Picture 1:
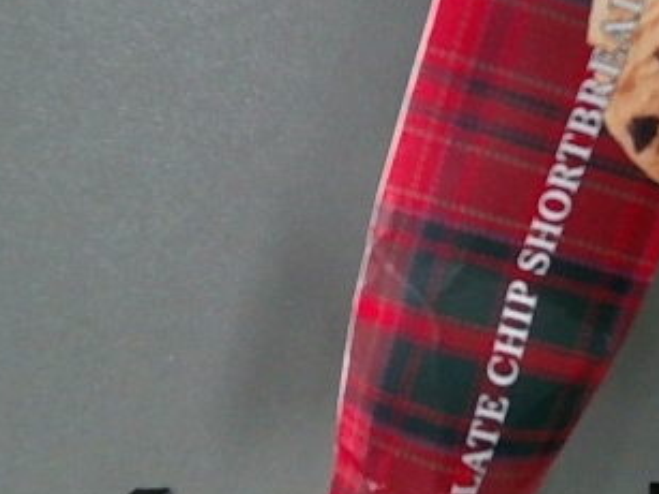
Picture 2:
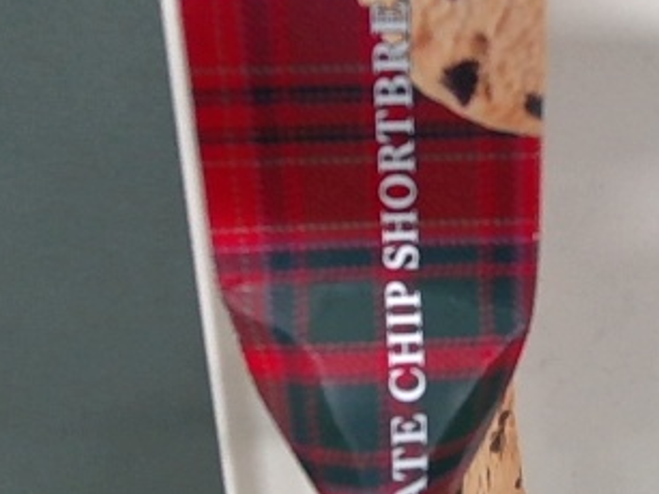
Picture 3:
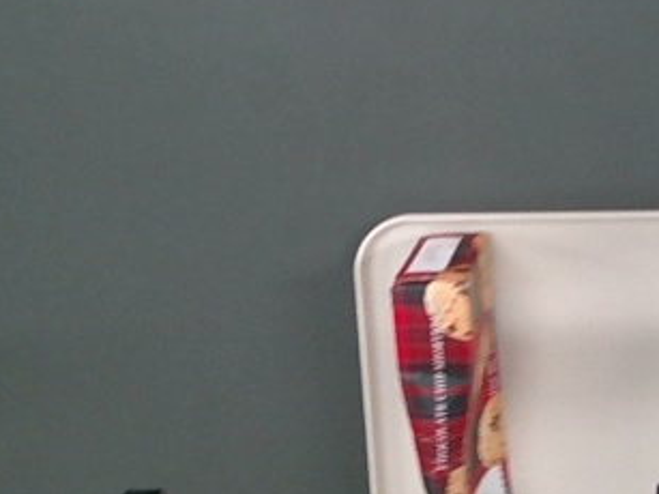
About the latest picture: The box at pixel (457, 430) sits 0.401 metres from the camera.
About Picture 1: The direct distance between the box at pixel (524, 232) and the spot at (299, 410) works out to 0.108 metres.
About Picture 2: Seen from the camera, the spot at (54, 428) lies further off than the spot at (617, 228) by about 0.057 metres.
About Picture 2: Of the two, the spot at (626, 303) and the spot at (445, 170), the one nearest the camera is the spot at (445, 170).
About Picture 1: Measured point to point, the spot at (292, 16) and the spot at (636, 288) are 0.096 metres apart.
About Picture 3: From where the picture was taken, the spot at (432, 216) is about 0.467 metres away.
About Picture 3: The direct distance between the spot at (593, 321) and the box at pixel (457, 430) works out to 0.120 metres.
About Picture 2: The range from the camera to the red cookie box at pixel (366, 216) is 0.098 metres.
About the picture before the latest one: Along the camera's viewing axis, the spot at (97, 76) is 0.202 metres out.
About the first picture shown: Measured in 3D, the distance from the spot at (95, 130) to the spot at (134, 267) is 0.031 metres.
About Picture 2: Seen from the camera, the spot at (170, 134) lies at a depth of 0.205 metres.
